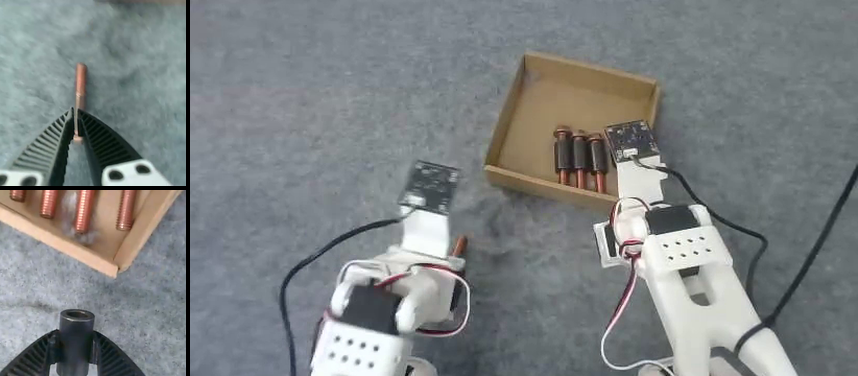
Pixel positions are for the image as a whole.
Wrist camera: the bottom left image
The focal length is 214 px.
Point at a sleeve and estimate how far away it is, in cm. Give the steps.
Position in the image: (76, 323)
Edge pixels: (62, 344), (93, 344)
Apparent size = 93 − 62 = 31 px
True size ≈ 1.8 cm
Distance = focal length × true size ÷ apparent size = 214 × 1.8 ÷ 31 = 12.4 cm
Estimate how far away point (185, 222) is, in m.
0.143
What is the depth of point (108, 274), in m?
0.109
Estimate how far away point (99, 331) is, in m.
0.156
